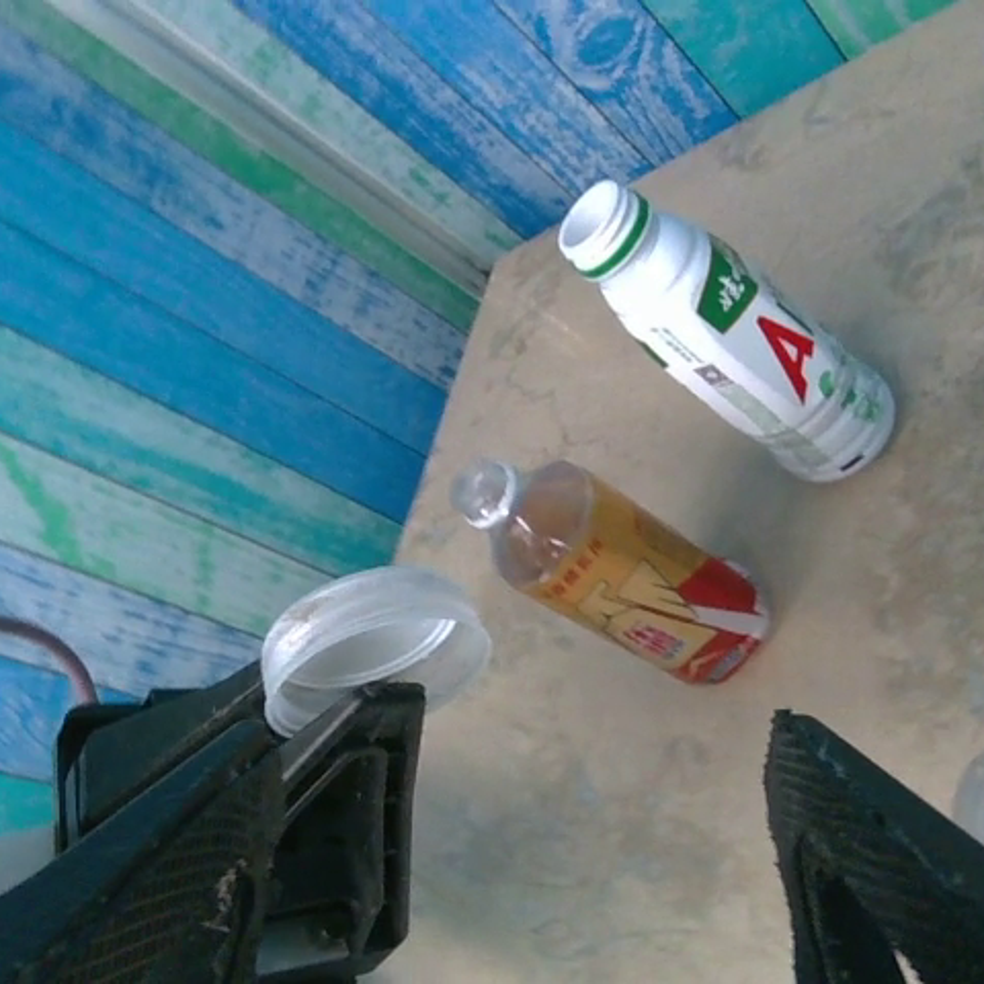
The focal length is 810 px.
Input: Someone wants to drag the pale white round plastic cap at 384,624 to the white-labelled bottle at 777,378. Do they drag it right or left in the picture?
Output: Right
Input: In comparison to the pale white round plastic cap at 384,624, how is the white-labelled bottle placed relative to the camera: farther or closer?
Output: Farther
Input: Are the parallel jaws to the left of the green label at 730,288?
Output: Yep
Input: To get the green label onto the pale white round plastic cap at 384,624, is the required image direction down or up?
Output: Down
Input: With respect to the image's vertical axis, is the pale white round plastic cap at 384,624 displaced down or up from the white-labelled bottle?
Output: Down
